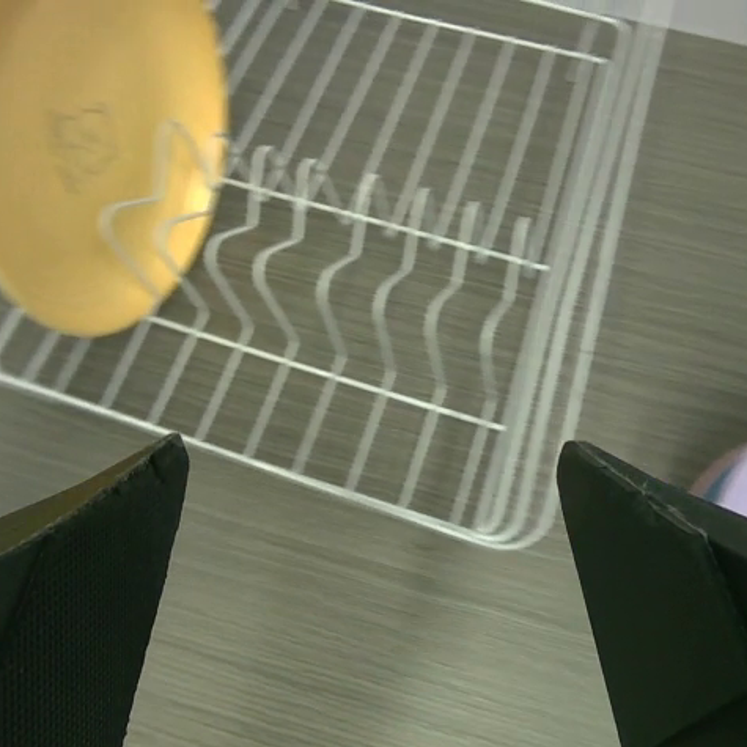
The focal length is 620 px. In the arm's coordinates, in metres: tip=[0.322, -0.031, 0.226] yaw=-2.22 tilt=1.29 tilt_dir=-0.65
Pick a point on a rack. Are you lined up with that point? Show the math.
Rack: at (408, 285)
Where the gripper would land if lowered vertically: (381, 567)
Gap right in the picture ≈ 0.016 m
Gap up in the picture ≈ 0.177 m
Picture right, in the arm's axes = (cos(yaw), sin(yaw)) = (cos(-2.22), sin(-2.22)) = (-0.605, -0.797)
Picture up, in the arm's axes = (-sin(yaw), cos(yaw)) = (0.797, -0.605)
Move = gap right * picture right + gap up * picture up = 0.016 * (-0.605, -0.797) + 0.177 * (0.797, -0.605) = (0.131, -0.120) m
Target = tip + move = (0.322, -0.031) + (0.131, -0.120) = (0.453, -0.151) m
Length of the move = sqrt(0.131^2 + (-0.120)^2) = 0.178 m
Lined up (within 0.02 m)? 0.178 >= 0.02, so no
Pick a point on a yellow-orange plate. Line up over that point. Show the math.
Yellow-orange plate: at (87, 158)
Where the gripper would land if lowered vertically: (381, 567)
Gap right in the picture ≈ -0.151 m
Gap up in the picture ≈ 0.189 m
Picture right, in the arm's axes = (cos(yaw), sin(yaw)) = (cos(-2.22), sin(-2.22)) = (-0.605, -0.797)
Picture up, in the arm's axes = (-sin(yaw), cos(yaw)) = (0.797, -0.605)
Move = gap right * picture right + gap up * picture up = -0.151 * (-0.605, -0.797) + 0.189 * (0.797, -0.605) = (0.242, 0.006) m
Target = tip + move = (0.322, -0.031) + (0.242, 0.006) = (0.564, -0.025) m
Length of the move = sqrt(0.242^2 + 0.006^2) = 0.242 m
Lined up already (within 0.02 m)? 0.242 >= 0.02, so no
